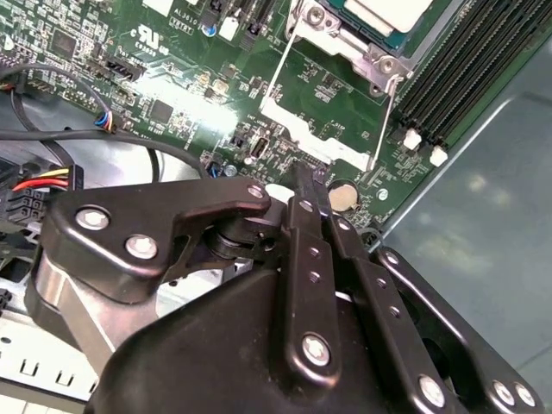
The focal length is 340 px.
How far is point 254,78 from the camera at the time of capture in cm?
18.9

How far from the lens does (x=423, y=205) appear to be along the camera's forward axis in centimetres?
21.5

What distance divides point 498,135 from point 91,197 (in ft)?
0.656

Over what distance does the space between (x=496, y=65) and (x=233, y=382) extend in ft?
0.691

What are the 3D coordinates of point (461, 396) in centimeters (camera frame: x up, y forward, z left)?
(-4.8, 8.5, -4.7)

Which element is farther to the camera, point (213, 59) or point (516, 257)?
point (213, 59)

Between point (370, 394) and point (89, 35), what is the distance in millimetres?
203

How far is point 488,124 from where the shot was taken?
0.196m

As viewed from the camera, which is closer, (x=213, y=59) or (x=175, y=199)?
(x=175, y=199)

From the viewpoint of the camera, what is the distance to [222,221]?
0.347 feet

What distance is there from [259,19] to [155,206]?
13.2cm

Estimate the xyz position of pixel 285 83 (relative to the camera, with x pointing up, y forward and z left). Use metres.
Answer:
(0.068, 0.191, -0.006)

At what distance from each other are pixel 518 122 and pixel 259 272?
17.1 centimetres

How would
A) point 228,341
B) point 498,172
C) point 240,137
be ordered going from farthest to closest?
point 240,137 → point 498,172 → point 228,341

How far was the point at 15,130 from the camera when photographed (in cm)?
18.1

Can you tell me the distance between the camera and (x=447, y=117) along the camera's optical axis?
20.0 cm

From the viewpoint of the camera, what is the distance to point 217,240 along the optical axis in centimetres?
10.9

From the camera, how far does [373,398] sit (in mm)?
66

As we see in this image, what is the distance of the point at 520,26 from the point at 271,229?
17.7 cm

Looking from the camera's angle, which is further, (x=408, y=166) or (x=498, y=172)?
(x=408, y=166)

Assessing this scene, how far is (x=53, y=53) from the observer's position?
18.1 centimetres

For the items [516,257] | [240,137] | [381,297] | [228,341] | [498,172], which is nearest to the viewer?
[228,341]

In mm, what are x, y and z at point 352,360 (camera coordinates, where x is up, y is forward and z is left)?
(-33, 73, -17)
